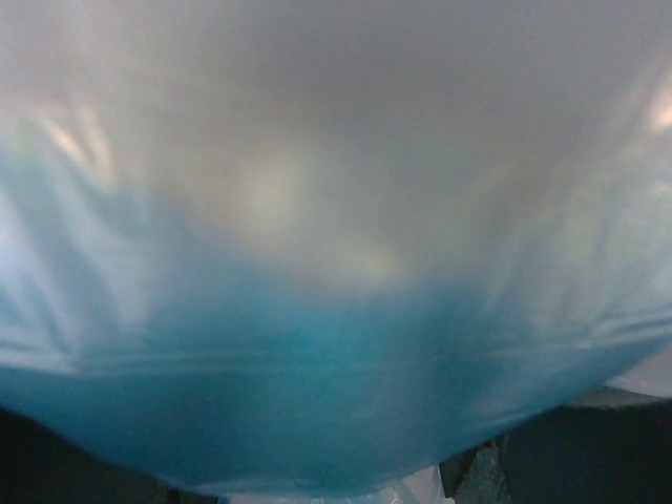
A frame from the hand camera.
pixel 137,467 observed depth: 6 centimeters
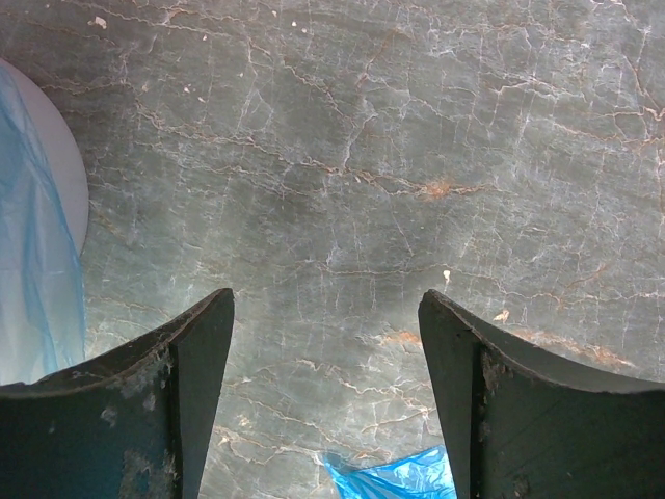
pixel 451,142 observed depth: 26 centimeters
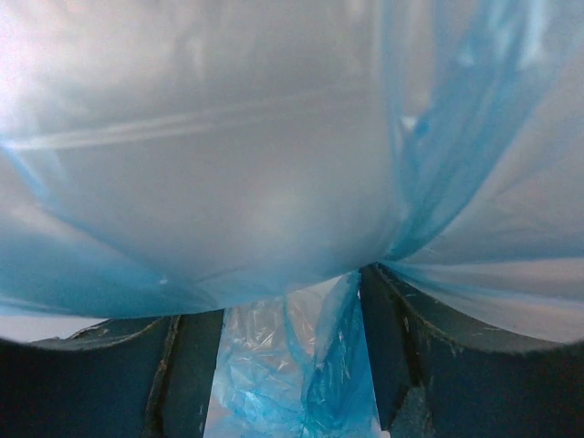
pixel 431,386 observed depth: 7 centimeters
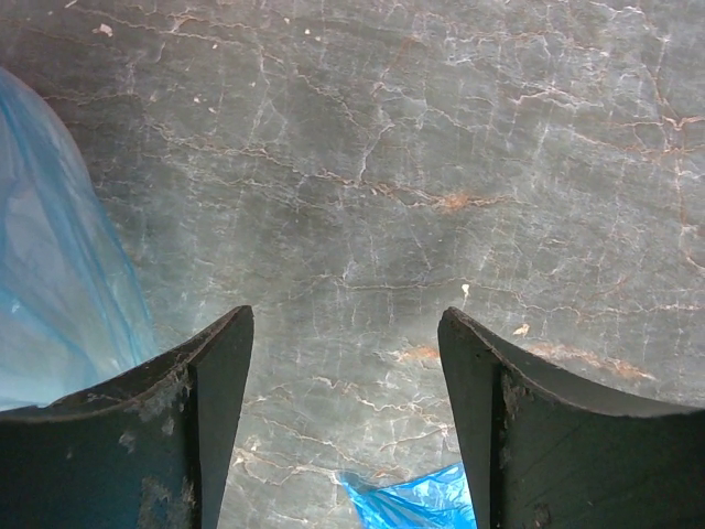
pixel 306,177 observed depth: 27 centimeters
